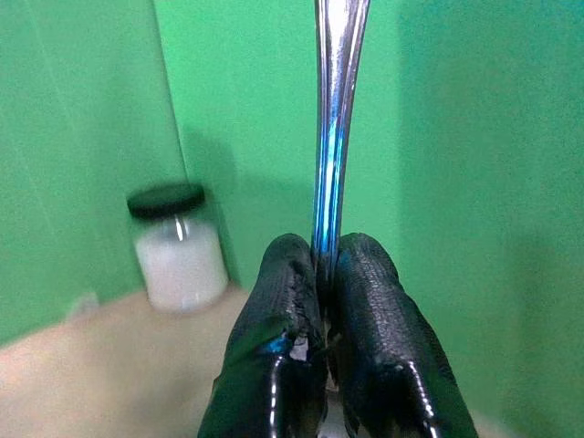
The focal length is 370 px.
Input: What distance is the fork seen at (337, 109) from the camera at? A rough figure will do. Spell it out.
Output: nine centimetres
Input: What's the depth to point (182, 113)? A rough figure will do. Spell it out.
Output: forty-eight centimetres
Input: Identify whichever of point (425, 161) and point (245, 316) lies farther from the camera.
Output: point (425, 161)
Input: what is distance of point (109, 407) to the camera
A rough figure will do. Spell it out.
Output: thirty-five centimetres
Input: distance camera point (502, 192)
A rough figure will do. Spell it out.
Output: twenty-two centimetres
